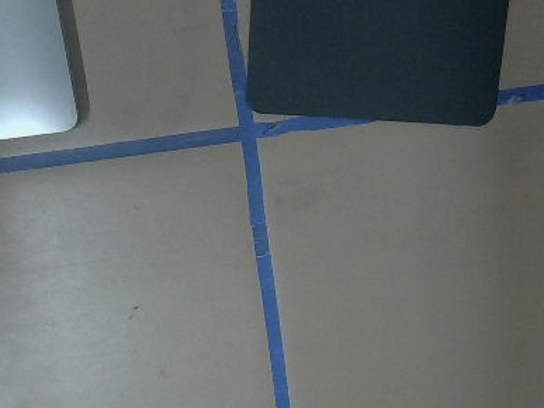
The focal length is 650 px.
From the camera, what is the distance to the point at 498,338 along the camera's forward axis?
0.462 metres

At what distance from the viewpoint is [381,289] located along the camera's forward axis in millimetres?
454

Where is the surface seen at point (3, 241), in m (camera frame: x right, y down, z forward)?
(-0.182, 0.025, 0.442)

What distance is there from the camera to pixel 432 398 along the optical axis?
46.7cm

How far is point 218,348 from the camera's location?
457 mm

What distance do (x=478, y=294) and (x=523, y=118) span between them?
0.123 meters

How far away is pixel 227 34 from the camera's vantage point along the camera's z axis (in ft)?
1.398

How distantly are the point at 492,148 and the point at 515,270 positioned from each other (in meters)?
0.087

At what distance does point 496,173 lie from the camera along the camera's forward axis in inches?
17.49

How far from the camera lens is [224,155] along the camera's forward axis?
0.438 meters

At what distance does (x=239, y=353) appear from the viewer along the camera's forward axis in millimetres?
458

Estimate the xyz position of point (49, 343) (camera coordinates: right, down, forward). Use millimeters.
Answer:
(-156, 98, 454)

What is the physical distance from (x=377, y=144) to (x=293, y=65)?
76mm

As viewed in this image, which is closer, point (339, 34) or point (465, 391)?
point (339, 34)

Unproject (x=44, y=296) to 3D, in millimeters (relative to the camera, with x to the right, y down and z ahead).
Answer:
(-158, 64, 448)

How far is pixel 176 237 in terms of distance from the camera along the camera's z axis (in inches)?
17.51

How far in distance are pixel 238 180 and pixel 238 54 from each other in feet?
0.266

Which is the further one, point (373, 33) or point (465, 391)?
point (465, 391)

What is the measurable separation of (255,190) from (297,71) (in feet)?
0.269

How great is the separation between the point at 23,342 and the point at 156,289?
0.103 m
